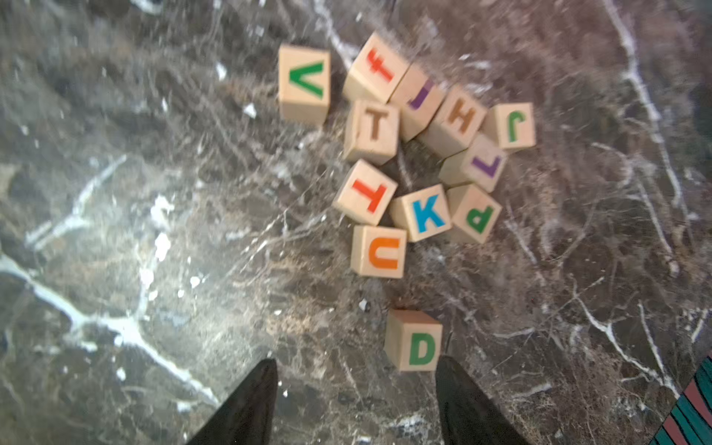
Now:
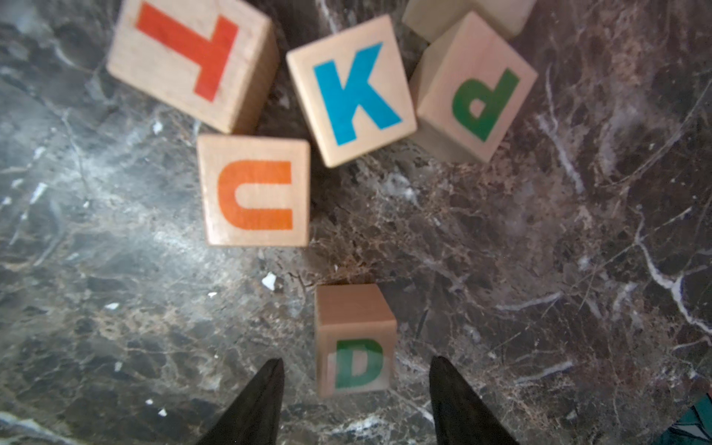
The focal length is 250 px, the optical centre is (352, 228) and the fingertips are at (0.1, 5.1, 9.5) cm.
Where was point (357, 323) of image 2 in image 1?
[422, 324]
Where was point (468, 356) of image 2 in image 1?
[479, 371]
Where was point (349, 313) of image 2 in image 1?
[416, 320]
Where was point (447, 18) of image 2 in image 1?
[459, 181]
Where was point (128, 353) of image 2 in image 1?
[277, 345]
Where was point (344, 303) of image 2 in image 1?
[410, 316]
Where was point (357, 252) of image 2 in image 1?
[412, 290]
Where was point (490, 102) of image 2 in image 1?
[482, 218]
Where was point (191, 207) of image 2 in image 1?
[330, 258]
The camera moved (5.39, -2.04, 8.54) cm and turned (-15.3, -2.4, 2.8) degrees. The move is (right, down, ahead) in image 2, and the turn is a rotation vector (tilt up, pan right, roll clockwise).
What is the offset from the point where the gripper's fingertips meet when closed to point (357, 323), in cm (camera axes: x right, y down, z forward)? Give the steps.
Same point in image 1: (422, 324)
Lens distortion: small
Corrected for the turn = (422, 324) rotated by (15.3, 2.4, -2.8) degrees = (432, 250)
Shift in x = 432 - 357 = 75 px
Pixels from centre = 432 - 352 = 80 px
Depth = (focal length * move right - pixels from centre * move ahead) / shift = (250 * 5.39 - 80 * 8.54) / 75 = (1347.5 - 683.2) / 75 = 664.3 / 75 = 8.9 cm
Right of the camera ~ 0.2 cm
Down from the camera ~ 3.2 cm
From the fingertips = (right, down, depth) - fingertips = (0.2, 3.2, 8.9) - (0.1, 5.1, 9.5) = (0.1, -1.9, -0.6) cm
Between the fingers? no
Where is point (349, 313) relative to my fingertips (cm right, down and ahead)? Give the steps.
Same point in image 1: (416, 320)
Lens distortion: small
Corrected for the turn = (416, 320) rotated by (15.3, 2.4, -2.8) degrees = (426, 247)
Shift in x = 426 - 349 = 77 px
Pixels from centre = 426 - 352 = 74 px
Depth = (focal length * move right - pixels from centre * move ahead) / shift = (250 * 5.39 - 74 * 8.54) / 77 = (1347.5 - 631.96) / 77 = 715.54 / 77 = 9.3 cm
Right of the camera ~ -0.1 cm
Down from the camera ~ 3.0 cm
From the fingertips = (right, down, depth) - fingertips = (-0.1, 3.0, 9.3) - (0.1, 5.1, 9.5) = (-0.2, -2.1, -0.2) cm
Between the fingers? no
